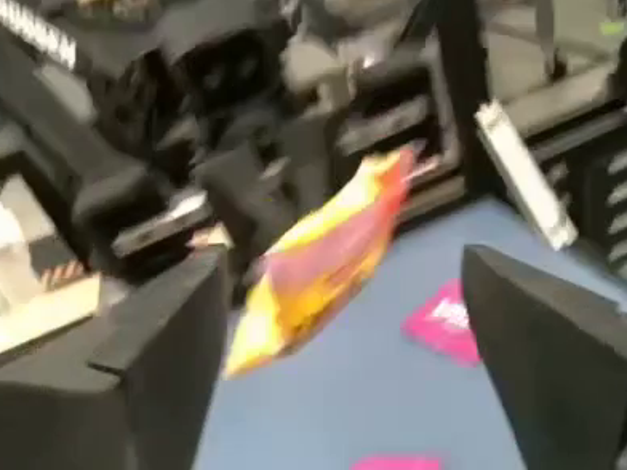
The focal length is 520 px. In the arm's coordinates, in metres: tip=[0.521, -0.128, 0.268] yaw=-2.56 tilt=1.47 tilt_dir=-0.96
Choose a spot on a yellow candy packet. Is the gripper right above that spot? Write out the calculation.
Yellow candy packet: at (320, 262)
Spot straight below the gripper: below the image
Error right in the image ≈ -0.010 m
Error up in the image ≈ 0.033 m
Image right, in the arm's axes = (cos(yaw), sin(yaw)) = (cos(-2.56), sin(-2.56)) = (-0.836, -0.549)
Image up, in the arm's axes = (-sin(yaw), cos(yaw)) = (0.549, -0.836)
Move = error right × image right + error up × image up = -0.010 × (-0.836, -0.549) + 0.033 × (0.549, -0.836) = (0.026, -0.022) m
Target = tip + move = (0.521, -0.128) + (0.026, -0.022) = (0.547, -0.150) m
Distance to move = √(0.026² + (-0.022)²) = 0.034 m
Lined up (within 0.02 m)? 0.034 ≥ 0.02, so no
